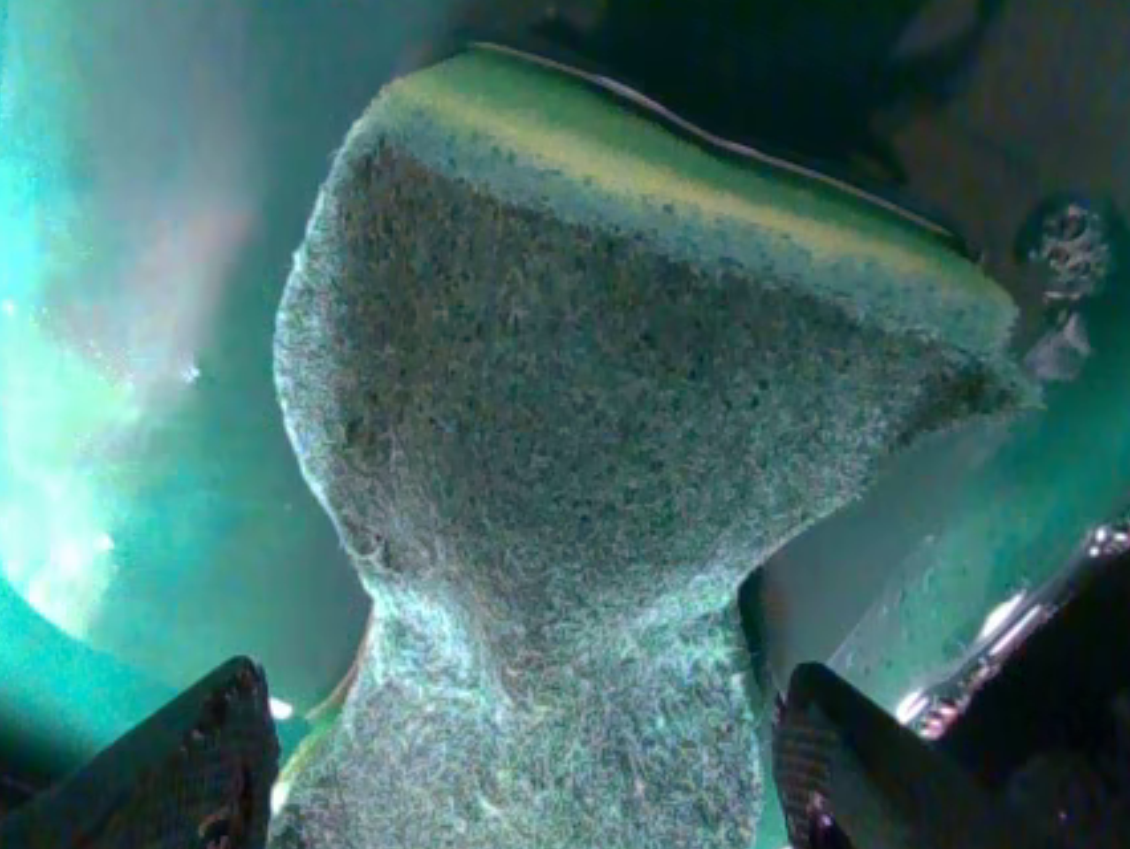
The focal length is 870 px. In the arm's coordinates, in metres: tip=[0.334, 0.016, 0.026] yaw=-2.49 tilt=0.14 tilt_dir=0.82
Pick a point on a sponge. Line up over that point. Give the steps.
Sponge: pixel (595, 401)
Spot straight below the gripper: (521, 675)
Offset right in the image ≈ 0.008 m
Offset up in the image ≈ 0.038 m
Image right, in the arm's axes = (cos(yaw), sin(yaw)) = (cos(-2.49), sin(-2.49)) = (-0.795, -0.606)
Image up, in the arm's axes = (-sin(yaw), cos(yaw)) = (0.606, -0.795)
Move = offset right × image right + offset up × image up = 0.008 × (-0.795, -0.606) + 0.038 × (0.606, -0.795) = (0.017, -0.035) m
Goal = tip + move = (0.334, 0.016) + (0.017, -0.035) = (0.351, -0.019) m
Distance to move = √(0.017² + (-0.035)²) = 0.039 m
Lined up before the move (within 0.02 m)? 0.039 ≥ 0.02, so no
